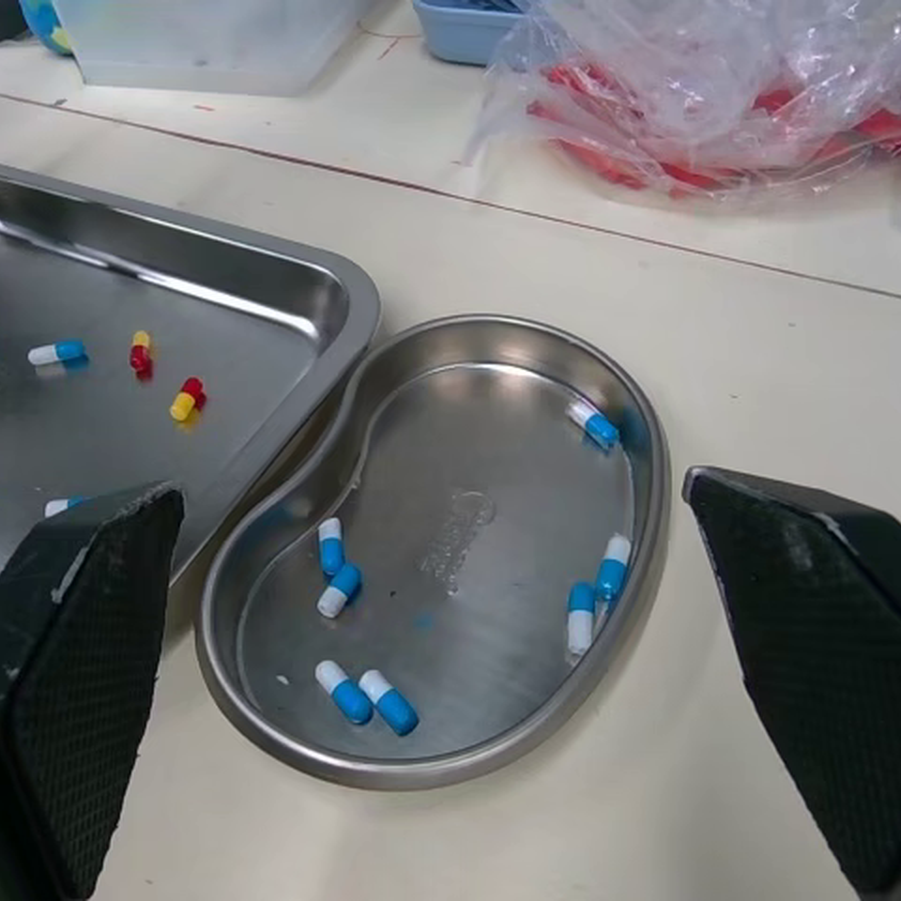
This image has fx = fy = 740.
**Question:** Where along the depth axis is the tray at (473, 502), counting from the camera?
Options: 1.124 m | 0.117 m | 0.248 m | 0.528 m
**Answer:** 0.248 m

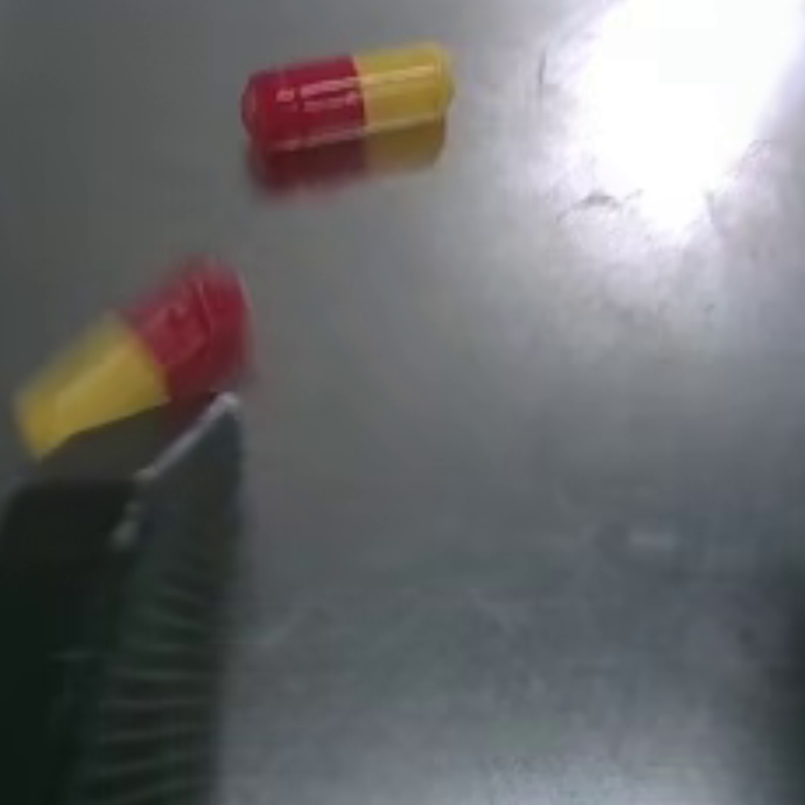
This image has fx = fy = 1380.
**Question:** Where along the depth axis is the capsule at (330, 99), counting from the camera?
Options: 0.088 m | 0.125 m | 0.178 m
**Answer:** 0.125 m

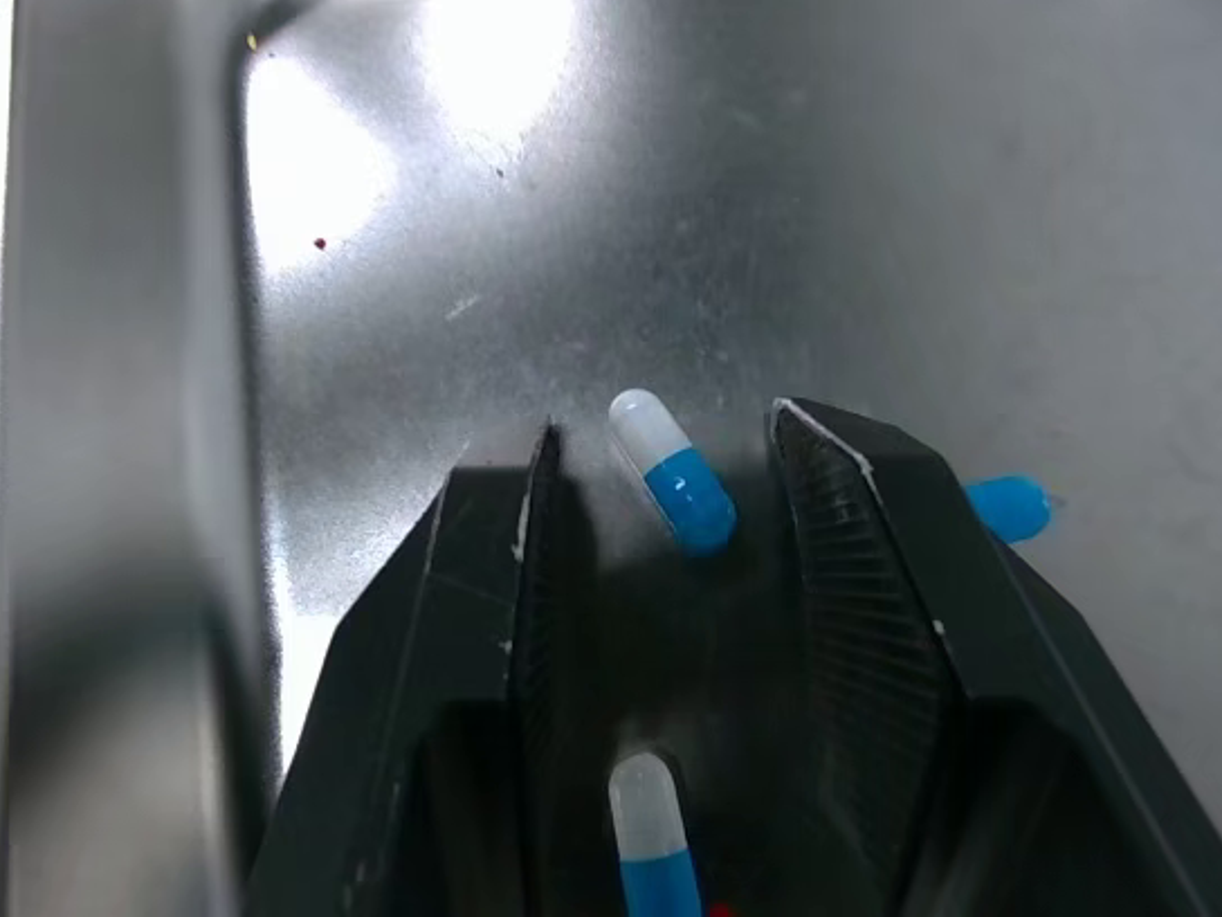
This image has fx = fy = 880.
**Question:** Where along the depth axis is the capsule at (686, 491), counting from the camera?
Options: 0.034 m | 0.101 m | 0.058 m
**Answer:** 0.101 m

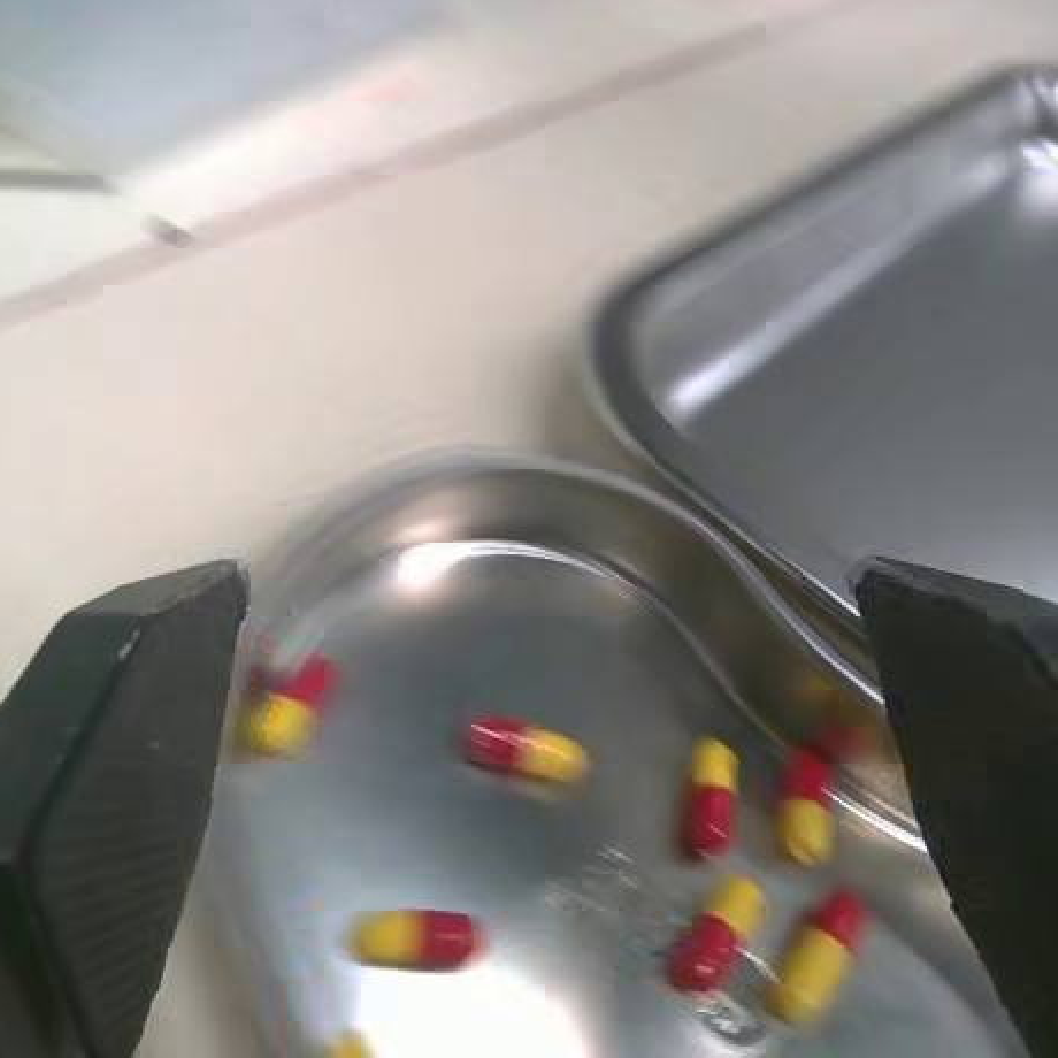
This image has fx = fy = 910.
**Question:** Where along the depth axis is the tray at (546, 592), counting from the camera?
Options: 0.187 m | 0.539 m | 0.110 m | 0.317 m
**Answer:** 0.187 m

